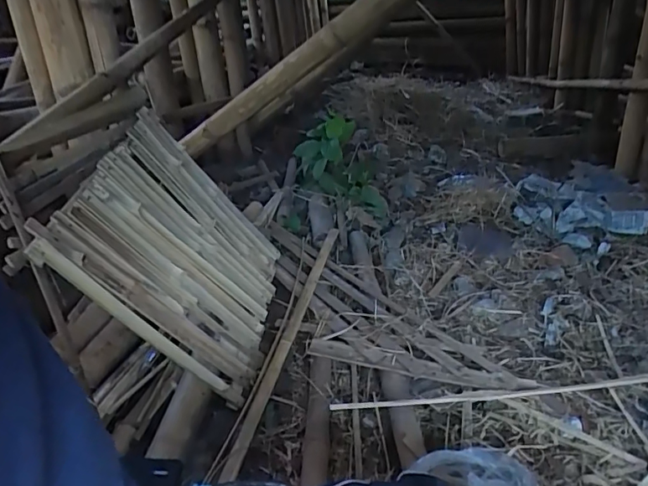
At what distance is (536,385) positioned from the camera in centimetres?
96.6

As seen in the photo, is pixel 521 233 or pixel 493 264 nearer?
pixel 493 264

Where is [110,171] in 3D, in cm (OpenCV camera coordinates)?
(-39.2, -13.2, 95.0)

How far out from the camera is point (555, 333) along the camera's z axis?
1172 mm

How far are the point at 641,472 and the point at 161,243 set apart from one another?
0.969 meters

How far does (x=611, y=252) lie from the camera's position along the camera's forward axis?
1.531 m

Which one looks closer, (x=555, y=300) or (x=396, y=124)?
(x=555, y=300)

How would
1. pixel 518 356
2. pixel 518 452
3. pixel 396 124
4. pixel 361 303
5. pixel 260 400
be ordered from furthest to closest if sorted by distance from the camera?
1. pixel 396 124
2. pixel 361 303
3. pixel 518 356
4. pixel 260 400
5. pixel 518 452

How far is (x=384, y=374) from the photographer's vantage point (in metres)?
1.035

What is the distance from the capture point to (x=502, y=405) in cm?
97.4

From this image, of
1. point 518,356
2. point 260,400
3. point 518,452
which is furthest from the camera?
point 518,356

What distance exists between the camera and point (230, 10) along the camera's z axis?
1968 millimetres

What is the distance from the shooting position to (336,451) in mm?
920

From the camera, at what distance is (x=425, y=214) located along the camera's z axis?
166.2 cm

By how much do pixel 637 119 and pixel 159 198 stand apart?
1773 millimetres

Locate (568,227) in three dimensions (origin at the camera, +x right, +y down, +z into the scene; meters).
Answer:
(0.840, -0.053, 1.632)

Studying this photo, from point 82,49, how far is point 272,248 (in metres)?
0.632

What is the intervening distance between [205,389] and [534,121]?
1985 millimetres

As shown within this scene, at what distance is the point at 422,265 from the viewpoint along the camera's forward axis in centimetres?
144.3

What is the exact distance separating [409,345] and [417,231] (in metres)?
0.644

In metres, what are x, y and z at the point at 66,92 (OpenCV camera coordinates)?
(-0.590, -0.347, 1.194)

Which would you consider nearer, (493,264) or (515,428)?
(515,428)

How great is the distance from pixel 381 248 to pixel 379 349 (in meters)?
0.507
